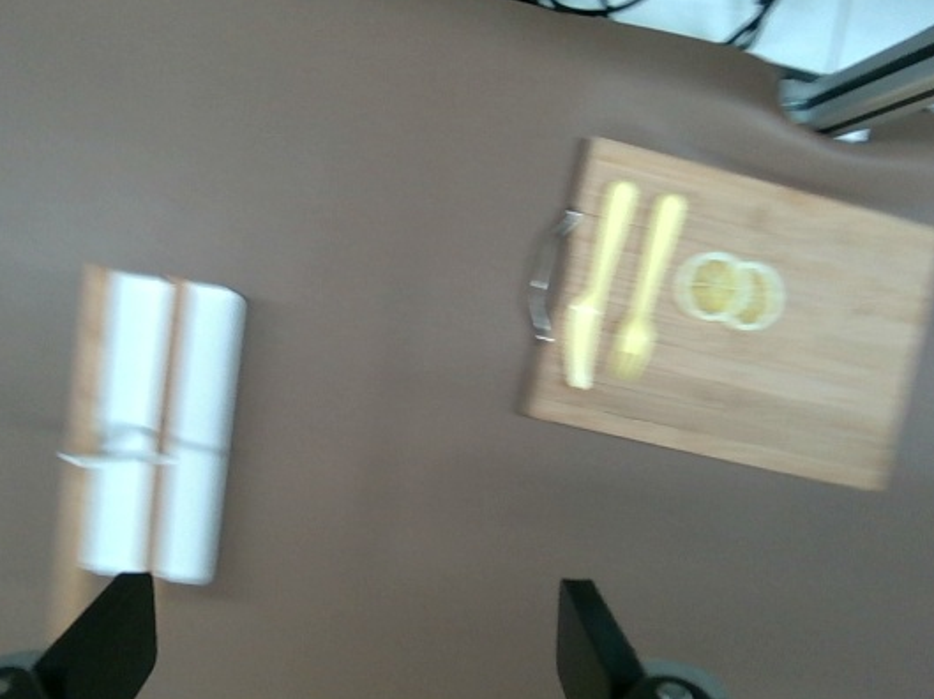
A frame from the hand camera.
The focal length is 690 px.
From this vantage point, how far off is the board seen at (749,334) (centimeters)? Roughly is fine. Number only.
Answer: 58
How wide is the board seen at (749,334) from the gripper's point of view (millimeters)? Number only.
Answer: 242
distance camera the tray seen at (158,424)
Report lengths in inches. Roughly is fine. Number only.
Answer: 18
